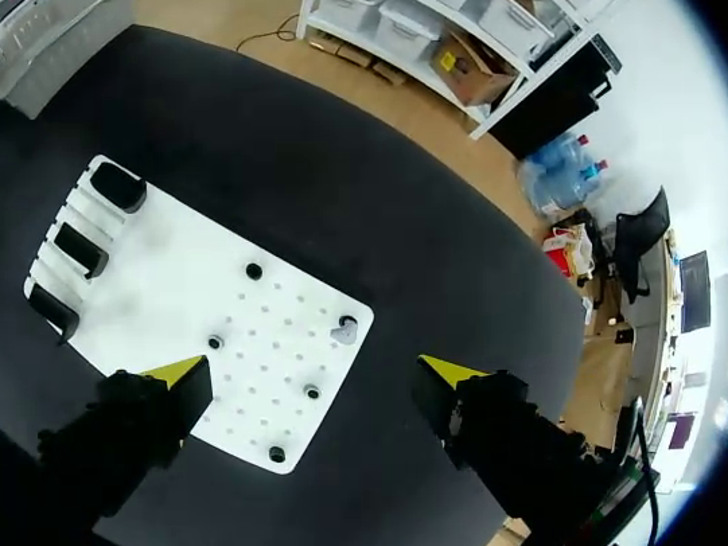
- Range to the spot at pixel [276, 114]?
- about 234 millimetres
- What depth does the camera see the spot at pixel [279, 85] at?
- about 241 millimetres
- What is the depth value of the spot at pixel [264, 262]?
- about 204 millimetres
- Which of the spot at pixel [495, 326] and the spot at pixel [355, 382] is the camera farther from?
- the spot at pixel [495, 326]
- how far behind the spot at pixel [316, 233], depth-wise, is the spot at pixel [512, 105]?
- about 885 millimetres
- how far is it the spot at pixel [279, 85] to the spot at pixel [512, 105]
- about 1375 millimetres
